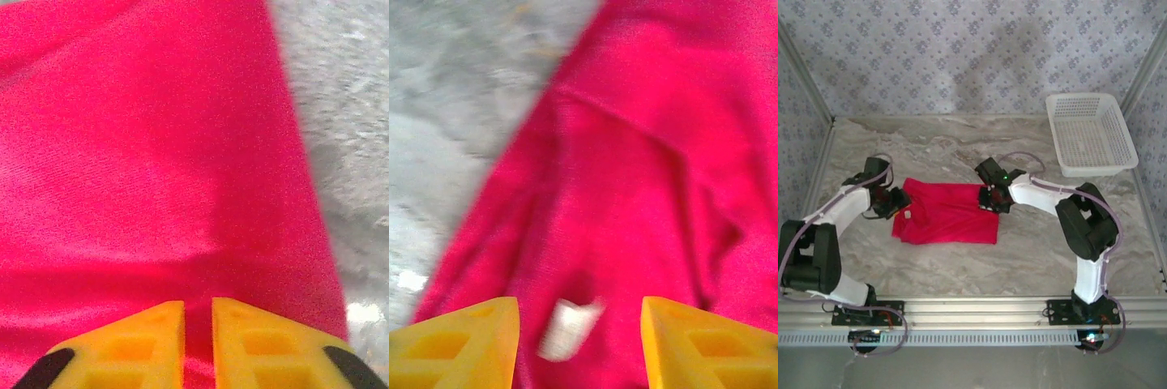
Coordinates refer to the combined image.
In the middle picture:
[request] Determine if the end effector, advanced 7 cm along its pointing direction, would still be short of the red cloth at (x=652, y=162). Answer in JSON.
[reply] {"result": false}
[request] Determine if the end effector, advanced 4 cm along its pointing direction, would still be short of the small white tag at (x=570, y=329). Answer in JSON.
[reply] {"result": false}
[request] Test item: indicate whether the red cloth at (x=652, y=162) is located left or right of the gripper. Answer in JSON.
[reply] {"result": "right"}
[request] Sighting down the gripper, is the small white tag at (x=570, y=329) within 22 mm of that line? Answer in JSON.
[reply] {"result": false}
